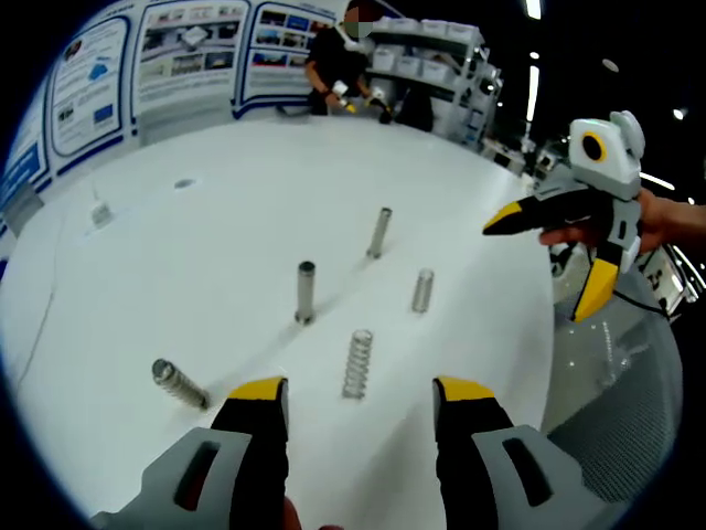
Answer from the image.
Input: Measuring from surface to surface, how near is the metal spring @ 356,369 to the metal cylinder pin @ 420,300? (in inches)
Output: 2.1
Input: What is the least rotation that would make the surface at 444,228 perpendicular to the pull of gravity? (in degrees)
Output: 0
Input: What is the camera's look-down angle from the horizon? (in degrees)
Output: 42
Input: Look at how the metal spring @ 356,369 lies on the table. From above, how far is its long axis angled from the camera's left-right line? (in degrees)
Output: 81
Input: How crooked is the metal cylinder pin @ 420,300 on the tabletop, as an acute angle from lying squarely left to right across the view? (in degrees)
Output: 70
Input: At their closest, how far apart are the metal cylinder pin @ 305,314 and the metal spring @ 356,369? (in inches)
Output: 1.3
